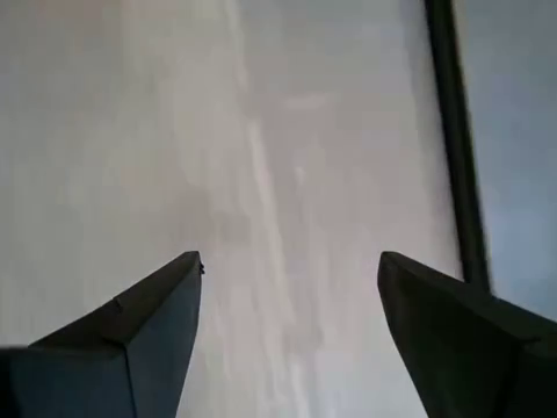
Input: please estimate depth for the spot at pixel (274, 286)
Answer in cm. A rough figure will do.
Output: 37 cm
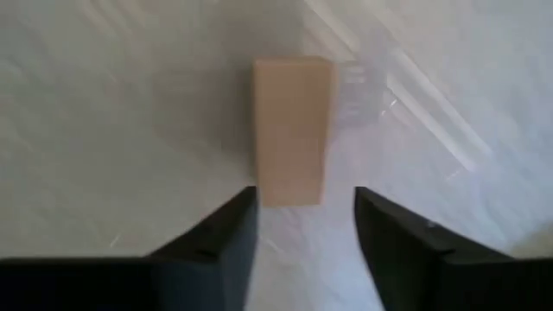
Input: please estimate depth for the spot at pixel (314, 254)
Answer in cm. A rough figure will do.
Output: 17 cm
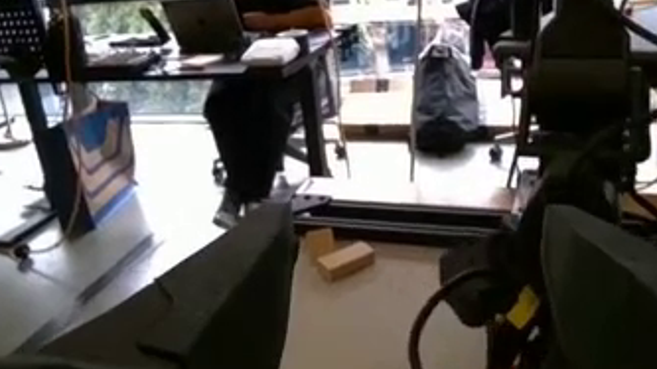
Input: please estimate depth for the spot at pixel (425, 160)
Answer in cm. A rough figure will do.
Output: 313 cm
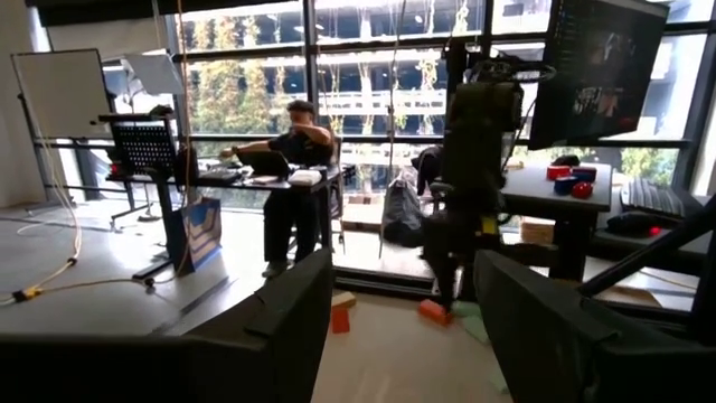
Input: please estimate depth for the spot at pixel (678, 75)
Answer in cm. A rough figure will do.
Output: 281 cm
